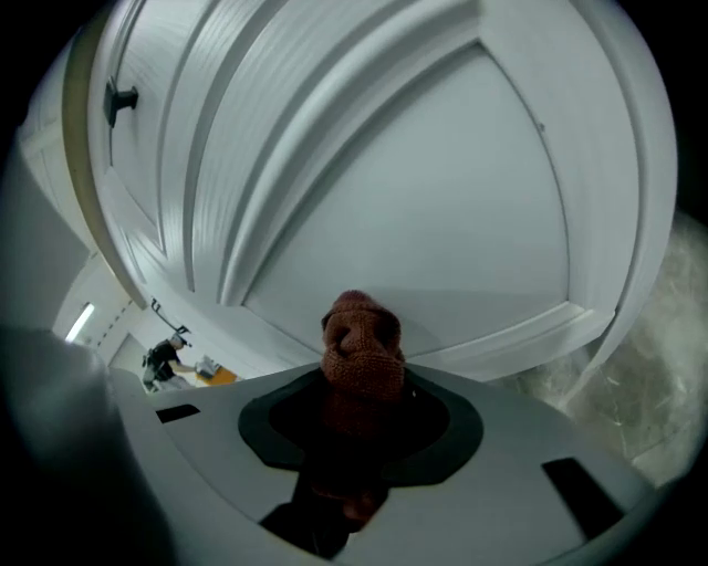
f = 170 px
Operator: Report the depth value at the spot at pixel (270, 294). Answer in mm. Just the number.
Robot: 100
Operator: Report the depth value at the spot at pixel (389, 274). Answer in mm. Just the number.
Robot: 74
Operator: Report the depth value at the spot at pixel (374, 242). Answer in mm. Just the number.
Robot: 64
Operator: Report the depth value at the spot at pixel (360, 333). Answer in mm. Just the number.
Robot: 82
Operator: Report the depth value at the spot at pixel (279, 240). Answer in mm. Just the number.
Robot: 71
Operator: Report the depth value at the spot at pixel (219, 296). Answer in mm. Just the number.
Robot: 110
